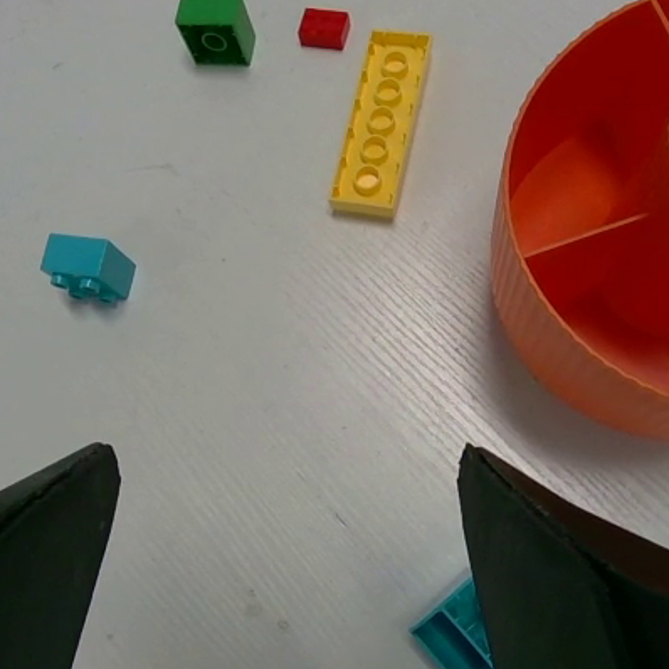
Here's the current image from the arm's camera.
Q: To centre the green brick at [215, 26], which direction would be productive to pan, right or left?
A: left
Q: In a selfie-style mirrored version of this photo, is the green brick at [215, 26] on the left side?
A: no
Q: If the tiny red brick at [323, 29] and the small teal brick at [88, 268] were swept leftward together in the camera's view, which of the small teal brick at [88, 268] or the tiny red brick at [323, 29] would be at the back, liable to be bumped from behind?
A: the tiny red brick
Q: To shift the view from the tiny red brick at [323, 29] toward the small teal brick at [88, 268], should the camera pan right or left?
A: left
